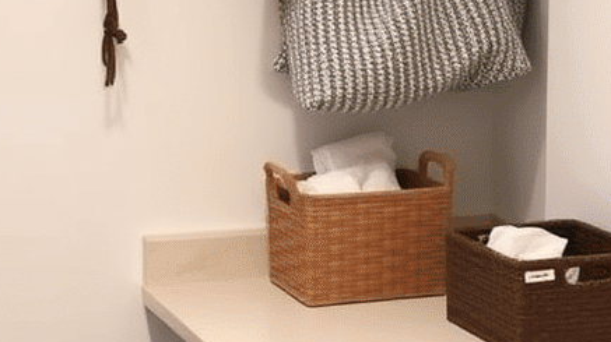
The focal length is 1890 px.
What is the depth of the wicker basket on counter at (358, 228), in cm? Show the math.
Edges: (267, 221), (451, 221)
Actual span ~ 28.7 cm
Span in pixels = 451 - 267 = 184 px
Distance from the camera = focal length * actual span / span in pixels = 1890 * 28.7 / 184 = 294.8 cm
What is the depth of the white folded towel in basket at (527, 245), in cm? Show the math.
Edges: (486, 242), (567, 245)
Actual span ~ 11.4 cm
Span in pixels = sqrt((567 - 486)**2 + (245 - 242)**2) = 81 px
Distance from the camera = focal length * actual span / span in pixels = 1890 * 11.4 / 81 = 266.0 cm
